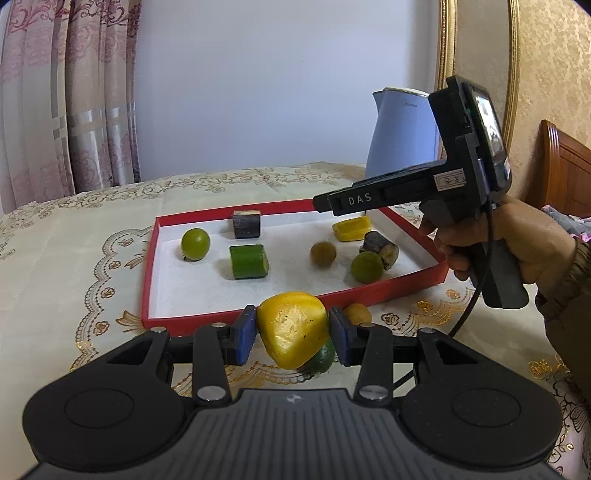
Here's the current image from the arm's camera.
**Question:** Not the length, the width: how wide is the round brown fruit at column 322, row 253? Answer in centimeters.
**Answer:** approx. 3.1 centimeters

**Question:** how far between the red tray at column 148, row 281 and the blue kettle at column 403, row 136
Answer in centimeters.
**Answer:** approx. 49.9 centimeters

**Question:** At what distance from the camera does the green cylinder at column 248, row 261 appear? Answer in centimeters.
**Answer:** approx. 26.3 centimeters

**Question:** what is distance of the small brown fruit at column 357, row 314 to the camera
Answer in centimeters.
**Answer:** approx. 22.2 centimeters

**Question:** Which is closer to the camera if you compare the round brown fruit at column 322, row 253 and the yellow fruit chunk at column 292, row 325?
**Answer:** the yellow fruit chunk

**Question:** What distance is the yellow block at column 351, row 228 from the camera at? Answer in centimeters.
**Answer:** approx. 35.3 centimeters

